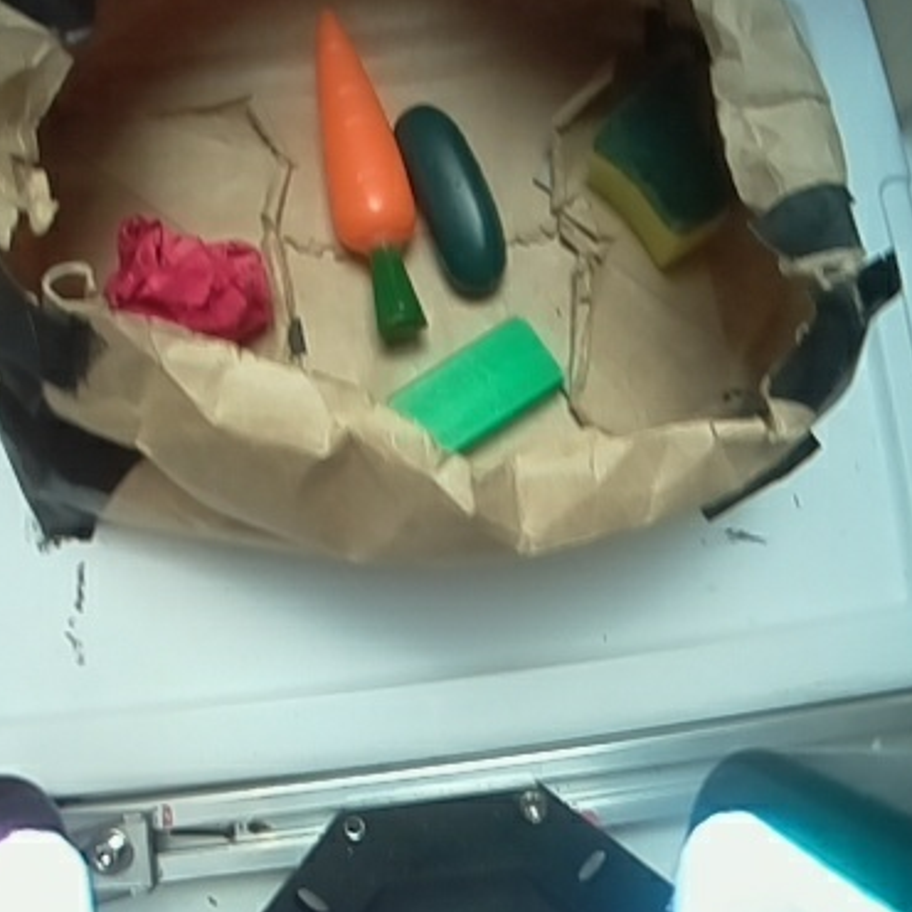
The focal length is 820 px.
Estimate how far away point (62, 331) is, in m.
0.17
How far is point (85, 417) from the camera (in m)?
0.18
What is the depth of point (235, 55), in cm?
29.6
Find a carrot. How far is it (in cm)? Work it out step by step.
Position in the image: (361, 139)
Edges: (329, 181), (402, 171)
Span in pixels = √((402 - 329)² + (181 - 171)²) = 74 px
Physical span ≈ 2.6 cm
Depth = focal length · physical span / span in pixels = 820 · 2.6 / 74 = 28.8 cm
